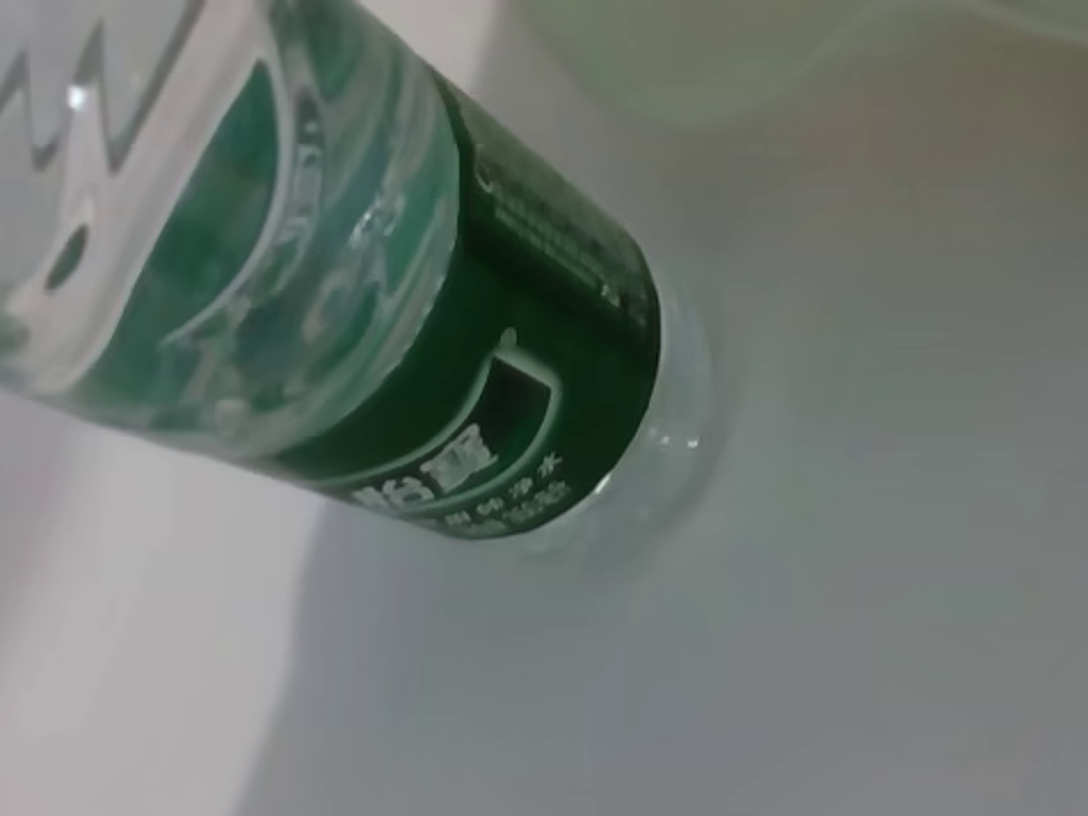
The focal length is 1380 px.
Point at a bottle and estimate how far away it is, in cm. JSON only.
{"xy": [284, 261], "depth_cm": 14.9}
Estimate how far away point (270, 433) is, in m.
0.167
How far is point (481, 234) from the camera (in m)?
0.171
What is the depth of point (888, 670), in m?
0.219
